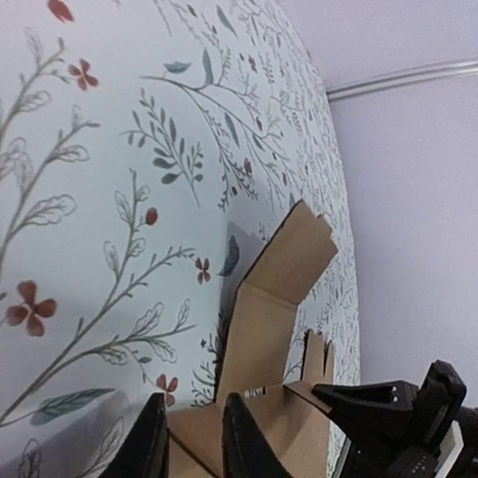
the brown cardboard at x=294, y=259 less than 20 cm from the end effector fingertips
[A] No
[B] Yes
B
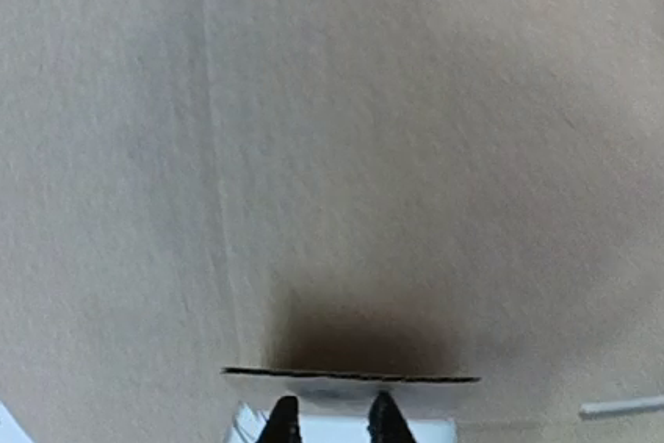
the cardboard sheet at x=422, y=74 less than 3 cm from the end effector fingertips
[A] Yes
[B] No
B
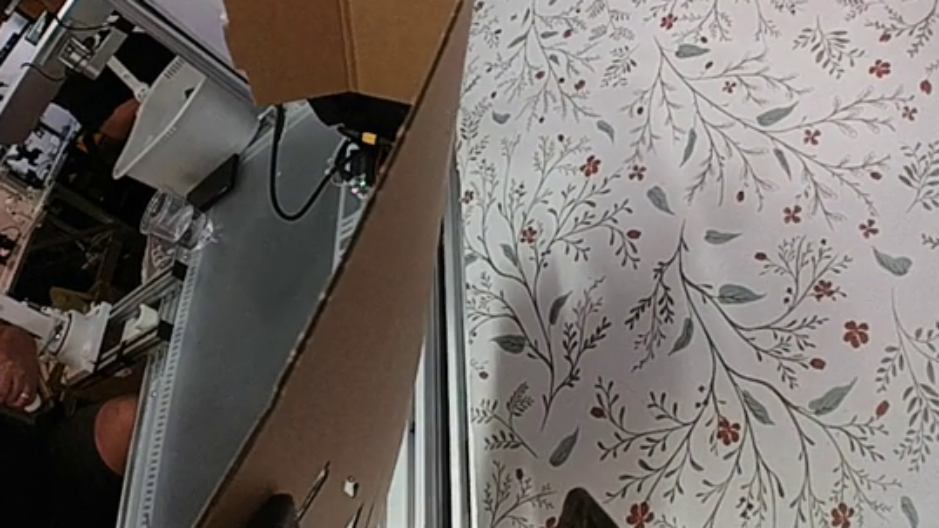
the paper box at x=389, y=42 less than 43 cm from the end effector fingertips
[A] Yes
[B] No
A
